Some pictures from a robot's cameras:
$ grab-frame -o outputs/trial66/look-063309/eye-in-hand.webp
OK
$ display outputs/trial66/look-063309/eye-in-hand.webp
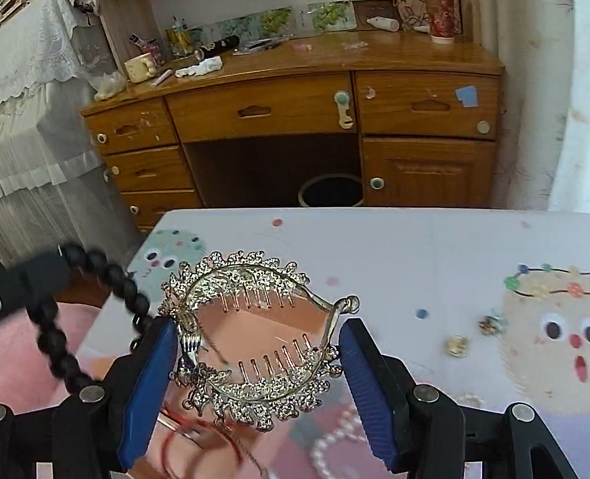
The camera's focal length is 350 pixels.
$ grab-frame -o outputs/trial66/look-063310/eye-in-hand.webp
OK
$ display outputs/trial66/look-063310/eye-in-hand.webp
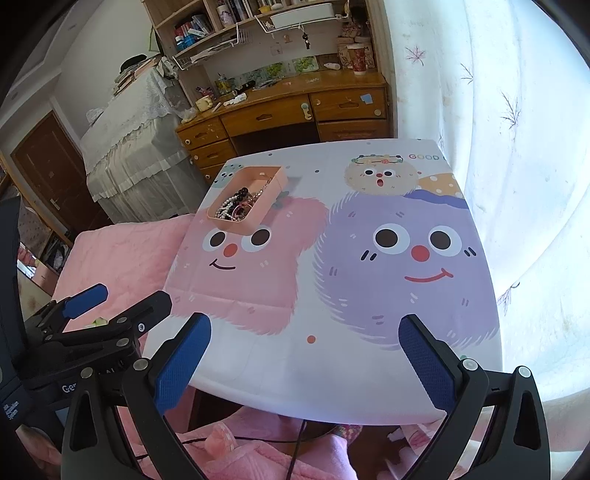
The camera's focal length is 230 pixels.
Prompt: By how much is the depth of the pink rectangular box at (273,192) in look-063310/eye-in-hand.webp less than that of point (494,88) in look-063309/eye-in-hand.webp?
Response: 121 mm

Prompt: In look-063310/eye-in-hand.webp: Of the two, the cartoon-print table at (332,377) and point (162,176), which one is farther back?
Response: Point (162,176)

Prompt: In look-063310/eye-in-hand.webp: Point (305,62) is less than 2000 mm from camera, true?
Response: Yes

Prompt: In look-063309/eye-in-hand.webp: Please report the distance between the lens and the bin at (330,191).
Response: 1215 mm

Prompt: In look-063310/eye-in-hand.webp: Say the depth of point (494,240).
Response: 291 mm

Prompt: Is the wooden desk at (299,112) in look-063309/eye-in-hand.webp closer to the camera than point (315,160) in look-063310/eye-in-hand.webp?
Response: No

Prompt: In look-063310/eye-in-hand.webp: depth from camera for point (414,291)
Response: 329 mm

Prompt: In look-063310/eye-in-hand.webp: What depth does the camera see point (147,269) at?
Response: 723 mm

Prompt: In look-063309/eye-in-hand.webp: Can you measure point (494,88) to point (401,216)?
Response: 505 mm

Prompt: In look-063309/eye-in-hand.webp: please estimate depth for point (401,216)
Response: 396 mm

